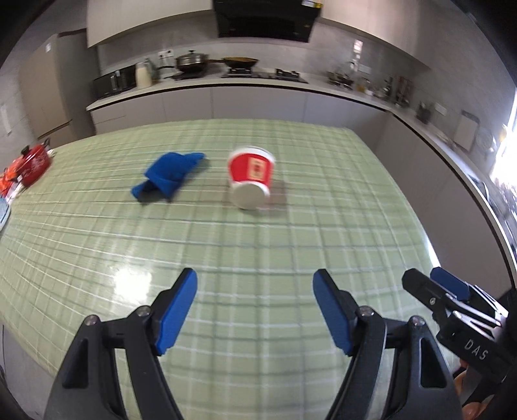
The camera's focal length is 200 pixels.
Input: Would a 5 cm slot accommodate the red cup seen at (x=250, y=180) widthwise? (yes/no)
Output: No.
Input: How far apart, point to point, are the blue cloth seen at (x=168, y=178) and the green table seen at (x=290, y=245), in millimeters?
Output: 228 mm.
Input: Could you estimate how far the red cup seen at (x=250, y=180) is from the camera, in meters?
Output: 0.259 m.
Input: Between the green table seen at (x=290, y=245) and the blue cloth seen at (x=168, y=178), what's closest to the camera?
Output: The green table.
